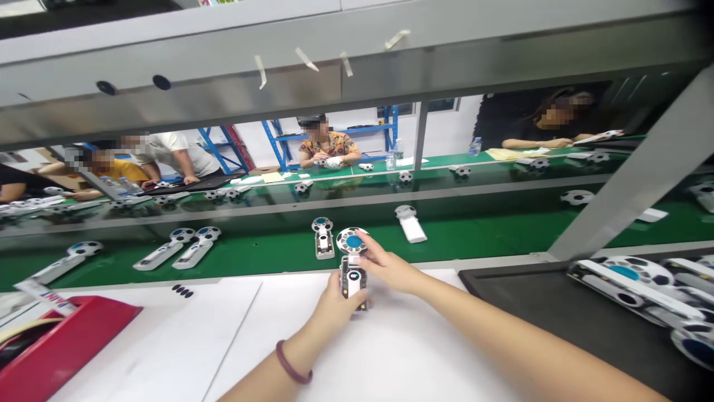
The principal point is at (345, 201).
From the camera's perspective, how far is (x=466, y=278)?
0.33 metres

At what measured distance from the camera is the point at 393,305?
1.035ft

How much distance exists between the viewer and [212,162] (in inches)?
72.96

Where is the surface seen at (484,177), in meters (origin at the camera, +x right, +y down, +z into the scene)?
(1.235, -0.288, 1.560)

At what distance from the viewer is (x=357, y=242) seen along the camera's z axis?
307mm

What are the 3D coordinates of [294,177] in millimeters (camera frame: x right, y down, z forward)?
(-370, -237, 1285)

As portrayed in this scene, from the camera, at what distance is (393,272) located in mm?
260

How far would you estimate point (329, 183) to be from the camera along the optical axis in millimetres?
1311

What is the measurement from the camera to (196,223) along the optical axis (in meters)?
1.86

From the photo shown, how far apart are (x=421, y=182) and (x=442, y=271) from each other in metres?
0.91

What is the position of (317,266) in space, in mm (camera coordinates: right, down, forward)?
(-102, 307, 629)

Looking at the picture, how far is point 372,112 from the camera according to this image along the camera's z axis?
2.96 m

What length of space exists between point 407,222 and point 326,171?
991 mm

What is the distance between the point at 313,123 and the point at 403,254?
122.9 centimetres

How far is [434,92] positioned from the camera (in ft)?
2.65
